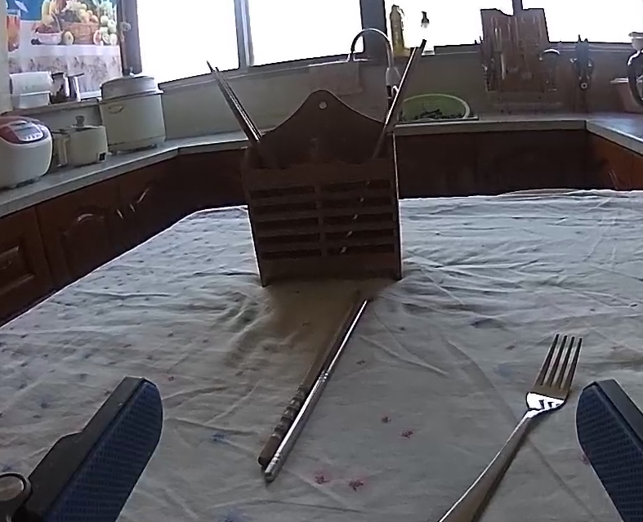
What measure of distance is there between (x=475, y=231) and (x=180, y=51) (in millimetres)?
2338

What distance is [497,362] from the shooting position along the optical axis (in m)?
0.32

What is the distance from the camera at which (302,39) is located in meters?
2.26

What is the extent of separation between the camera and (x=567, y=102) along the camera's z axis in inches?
65.94

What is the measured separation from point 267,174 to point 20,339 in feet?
0.96

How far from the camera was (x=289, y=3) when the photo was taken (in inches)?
87.27

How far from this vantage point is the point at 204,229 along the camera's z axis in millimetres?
751

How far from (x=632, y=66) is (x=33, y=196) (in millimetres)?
1816

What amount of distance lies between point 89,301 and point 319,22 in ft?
6.83

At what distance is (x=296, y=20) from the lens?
223.4 cm

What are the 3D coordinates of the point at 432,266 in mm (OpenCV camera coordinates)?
(111, 6, 495)

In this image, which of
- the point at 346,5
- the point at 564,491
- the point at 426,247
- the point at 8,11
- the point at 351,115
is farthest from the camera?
the point at 346,5

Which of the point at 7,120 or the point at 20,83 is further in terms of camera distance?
the point at 20,83

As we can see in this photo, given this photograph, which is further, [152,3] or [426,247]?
[152,3]

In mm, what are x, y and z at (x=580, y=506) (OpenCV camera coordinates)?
(112, 112, 184)

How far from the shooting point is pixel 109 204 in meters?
1.44

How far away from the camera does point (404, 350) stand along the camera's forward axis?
348 millimetres

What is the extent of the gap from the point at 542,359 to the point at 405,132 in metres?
1.32

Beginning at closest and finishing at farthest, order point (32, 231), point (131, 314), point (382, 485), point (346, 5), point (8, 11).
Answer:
1. point (382, 485)
2. point (131, 314)
3. point (32, 231)
4. point (8, 11)
5. point (346, 5)

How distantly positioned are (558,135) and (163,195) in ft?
4.38

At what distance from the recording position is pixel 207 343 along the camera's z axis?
15.47 inches

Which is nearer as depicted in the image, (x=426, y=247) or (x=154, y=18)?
(x=426, y=247)

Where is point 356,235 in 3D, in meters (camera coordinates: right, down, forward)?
(0.033, -0.024, 0.477)
